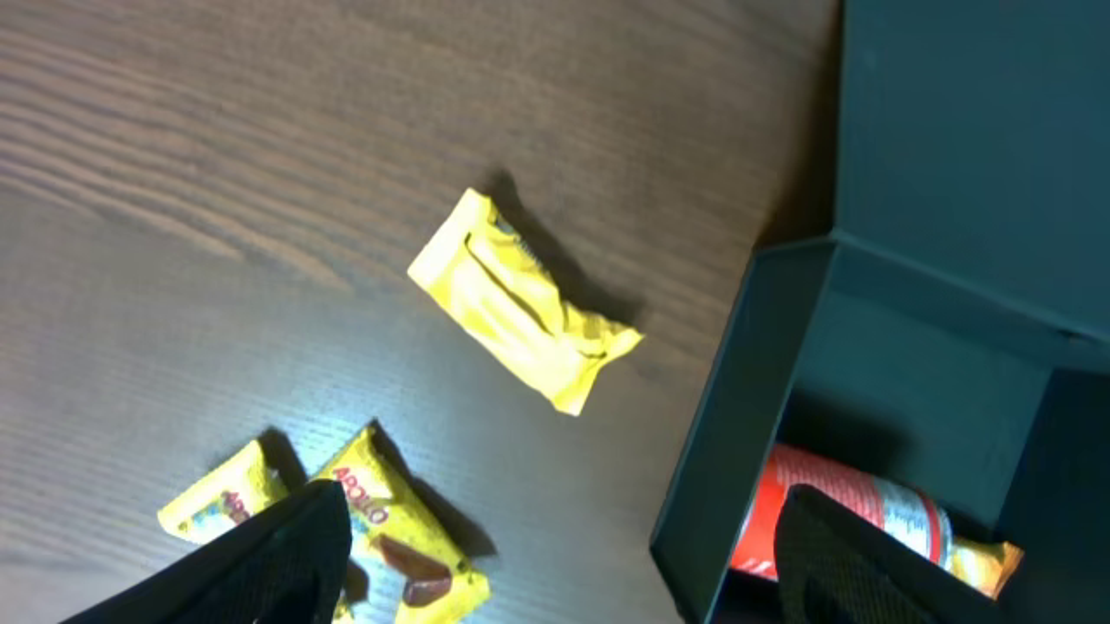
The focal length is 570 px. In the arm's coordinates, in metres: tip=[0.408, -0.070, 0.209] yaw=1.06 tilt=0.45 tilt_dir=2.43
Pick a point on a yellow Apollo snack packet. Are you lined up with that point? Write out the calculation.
Yellow Apollo snack packet: pixel (552, 340)
Where the gripper would land: (520, 373)
Gap right in the picture ~ 0.015 m
Gap up in the picture ~ 0.018 m
Picture right, in the arm's axes = (cos(yaw), sin(yaw)) = (cos(1.06), sin(1.06)) = (0.489, 0.872)
Picture up, in the arm's axes = (-sin(yaw), cos(yaw)) = (-0.872, 0.489)
Move = gap right * picture right + gap up * picture up = 0.015 * (0.489, 0.872) + 0.018 * (-0.872, 0.489) = (-0.008, 0.022) m
New position = tip + move = (0.408, -0.070) + (-0.008, 0.022) = (0.400, -0.048) m
Length of the move = sqrt((-0.008)**2 + 0.022**2) = 0.023 m
Lined up (within 0.02 m)? 0.023 >= 0.02, so no
